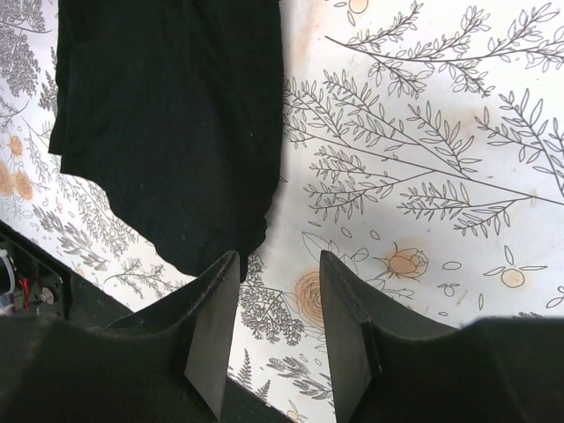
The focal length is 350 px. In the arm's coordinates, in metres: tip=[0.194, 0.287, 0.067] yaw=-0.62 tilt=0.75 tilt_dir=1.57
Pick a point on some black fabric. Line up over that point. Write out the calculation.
Black fabric: pixel (169, 100)
Going straight down, the gripper lands at: (326, 226)
Error right in the picture ≈ -0.095 m
Error up in the picture ≈ 0.068 m
Picture right, in the arm's axes = (cos(yaw), sin(yaw)) = (cos(-0.62), sin(-0.62)) = (0.814, -0.581)
Picture up, in the arm's axes = (-sin(yaw), cos(yaw)) = (0.581, 0.814)
Move = error right × picture right + error up × picture up = -0.095 × (0.814, -0.581) + 0.068 × (0.581, 0.814) = (-0.038, 0.111) m
Goal = tip + move = (0.194, 0.287) + (-0.038, 0.111) = (0.156, 0.398) m
Length of the move = √((-0.038)² + 0.111²) = 0.117 m
Lined up to begin with (within 0.02 m)? 0.117 ≥ 0.02, so no
